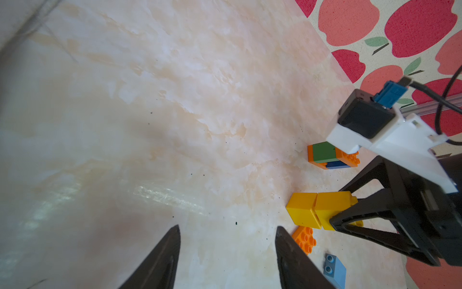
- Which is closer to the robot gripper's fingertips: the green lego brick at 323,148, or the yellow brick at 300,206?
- The yellow brick.
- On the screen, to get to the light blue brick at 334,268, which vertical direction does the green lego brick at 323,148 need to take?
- Down.
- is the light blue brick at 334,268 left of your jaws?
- No.
